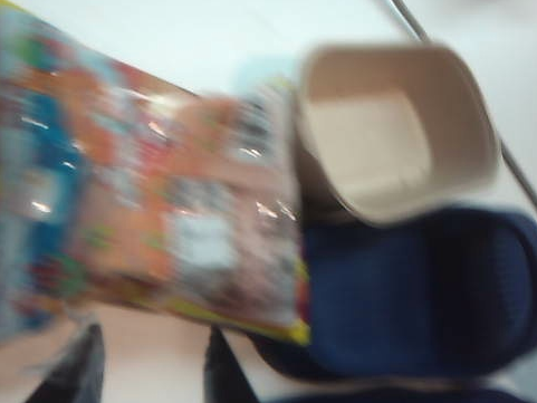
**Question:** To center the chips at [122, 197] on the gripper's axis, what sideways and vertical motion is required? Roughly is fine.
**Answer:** 2 centimetres to the left, then 3 centimetres down.

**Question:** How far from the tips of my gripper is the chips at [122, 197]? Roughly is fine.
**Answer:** Roughly 10 centimetres.

